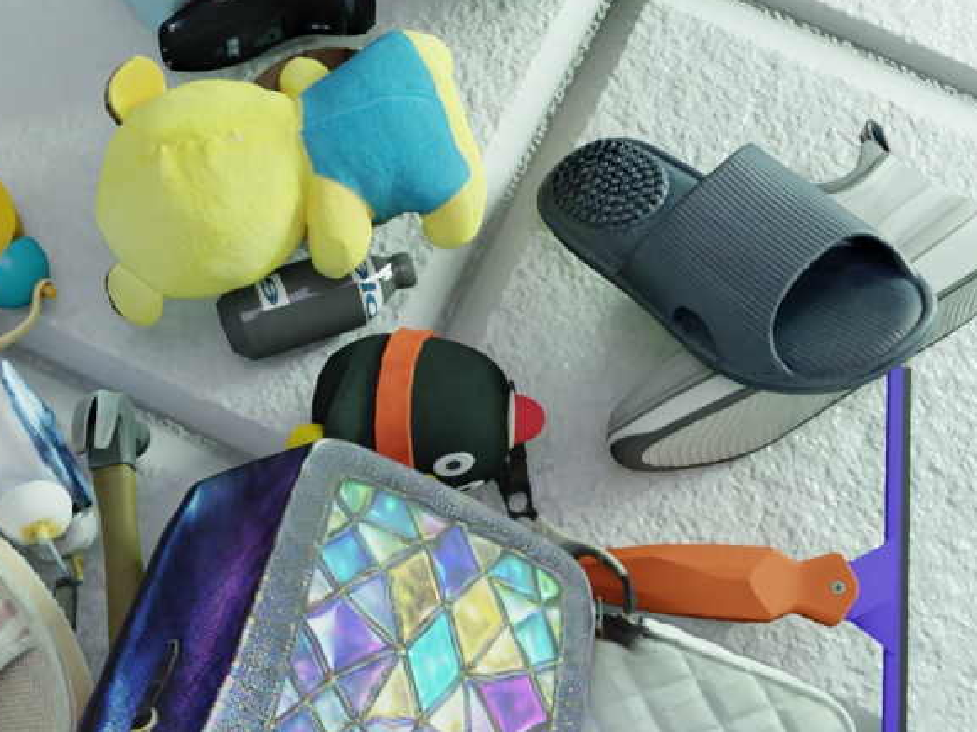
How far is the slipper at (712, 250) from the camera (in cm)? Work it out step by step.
Opposite edges: (603, 138), (882, 376)
Actual size parallel to the image plane ≈ 19.0 cm
Size in the image = √((882 − 603)² + (376 − 138)²) = 367 px
Focal length ≈ 1550 px
Depth = focal length × actual size ÷ size in the image = 1550 × 19.0 ÷ 367 = 80.2 cm
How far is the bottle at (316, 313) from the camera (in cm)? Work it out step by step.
Opposite edges: (221, 328), (414, 268)
Actual size parallel to the image plane ≈ 11.2 cm
Size in the image = √((414 − 221)² + (328 − 268)²) = 202 px
Depth = focal length × actual size ÷ size in the image = 1550 × 11.2 ÷ 202 = 85.9 cm
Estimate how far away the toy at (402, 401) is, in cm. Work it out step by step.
Opposite edges: (318, 376), (540, 433)
Actual size parallel to the image plane ≈ 12.0 cm
Size in the image = √((540 − 318)² + (433 − 376)²) = 229 px
Depth = focal length × actual size ÷ size in the image = 1550 × 12.0 ÷ 229 = 81.2 cm
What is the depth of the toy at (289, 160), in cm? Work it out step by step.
Opposite edges: (94, 210), (467, 116)
Actual size parallel to the image plane ≈ 20.6 cm
Size in the image = √((467 − 94)² + (210 − 116)²) = 385 px
Depth = focal length × actual size ÷ size in the image = 1550 × 20.6 ÷ 385 = 82.9 cm
